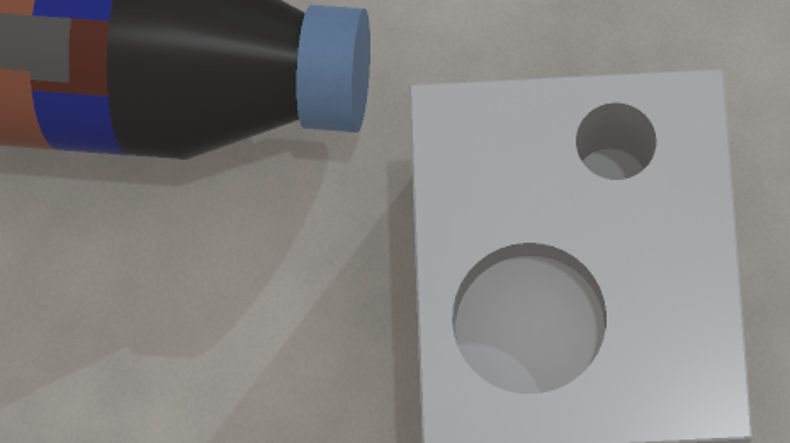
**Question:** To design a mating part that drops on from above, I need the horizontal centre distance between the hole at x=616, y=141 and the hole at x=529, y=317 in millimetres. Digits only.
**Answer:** 44

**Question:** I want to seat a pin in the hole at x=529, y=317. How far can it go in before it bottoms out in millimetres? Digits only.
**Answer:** 12

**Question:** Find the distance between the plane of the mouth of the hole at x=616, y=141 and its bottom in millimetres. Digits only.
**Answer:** 34

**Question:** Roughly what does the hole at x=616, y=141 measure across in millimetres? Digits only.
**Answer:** 18

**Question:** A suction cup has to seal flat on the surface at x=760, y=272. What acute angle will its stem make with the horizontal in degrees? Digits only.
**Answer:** 90

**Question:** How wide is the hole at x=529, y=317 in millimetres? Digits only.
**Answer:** 33

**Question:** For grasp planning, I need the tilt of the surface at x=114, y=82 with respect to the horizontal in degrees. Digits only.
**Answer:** 36

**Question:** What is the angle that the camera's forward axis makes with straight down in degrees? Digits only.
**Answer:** 16

